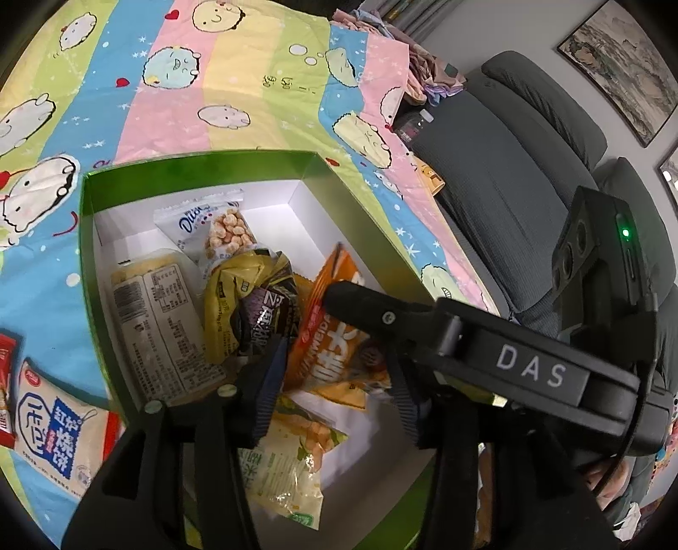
Say how far the yellow packet at (229, 305) is from the long cream packet at (165, 322). [centimetres] 4.3 centimeters.
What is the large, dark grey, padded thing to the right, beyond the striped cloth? It is a dark grey sofa.
distance from camera to the cartoon cloth at (254, 85)? [centimetres] 36.4 centimeters.
Depth to the green box at (199, 163), please. [centimetres] 15.2 centimeters.
Need the farther of the yellow packet at (229, 305) and the grey sofa at (509, 169) from the camera. The grey sofa.
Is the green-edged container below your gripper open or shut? Open at the top
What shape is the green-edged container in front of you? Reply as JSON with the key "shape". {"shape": "rectangular"}
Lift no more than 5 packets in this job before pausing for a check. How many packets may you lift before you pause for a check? 5 packets
